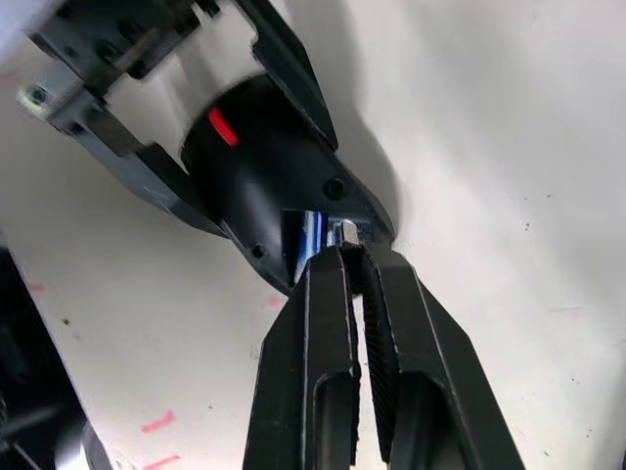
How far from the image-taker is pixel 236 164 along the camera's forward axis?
0.158m

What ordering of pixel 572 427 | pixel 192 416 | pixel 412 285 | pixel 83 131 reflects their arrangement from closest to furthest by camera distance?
pixel 412 285, pixel 83 131, pixel 572 427, pixel 192 416

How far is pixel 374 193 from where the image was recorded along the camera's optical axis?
6.87 inches

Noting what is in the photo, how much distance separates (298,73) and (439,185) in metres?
0.077

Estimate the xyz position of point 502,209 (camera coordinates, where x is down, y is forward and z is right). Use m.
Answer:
(-0.009, 0.164, 0.083)

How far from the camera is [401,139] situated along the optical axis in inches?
6.69

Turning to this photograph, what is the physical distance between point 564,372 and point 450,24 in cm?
16.0

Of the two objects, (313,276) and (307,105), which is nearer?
(313,276)

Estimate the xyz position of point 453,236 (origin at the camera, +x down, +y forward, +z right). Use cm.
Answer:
(0.3, 16.9, 6.4)

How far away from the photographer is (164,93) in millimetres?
188

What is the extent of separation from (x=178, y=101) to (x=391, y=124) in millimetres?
104

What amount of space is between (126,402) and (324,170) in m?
0.168

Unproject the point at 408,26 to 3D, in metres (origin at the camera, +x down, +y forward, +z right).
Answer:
(-0.089, 0.165, 0.043)

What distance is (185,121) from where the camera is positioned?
0.617ft

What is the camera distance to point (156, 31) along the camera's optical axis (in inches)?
5.28

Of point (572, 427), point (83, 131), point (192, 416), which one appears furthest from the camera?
point (192, 416)

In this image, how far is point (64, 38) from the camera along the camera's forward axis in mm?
119

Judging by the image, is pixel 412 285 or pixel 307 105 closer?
pixel 412 285

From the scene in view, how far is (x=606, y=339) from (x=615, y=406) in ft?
0.101

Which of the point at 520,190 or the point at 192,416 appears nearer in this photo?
the point at 520,190

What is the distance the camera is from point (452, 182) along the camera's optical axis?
0.548 feet

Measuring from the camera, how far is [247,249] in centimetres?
16.3
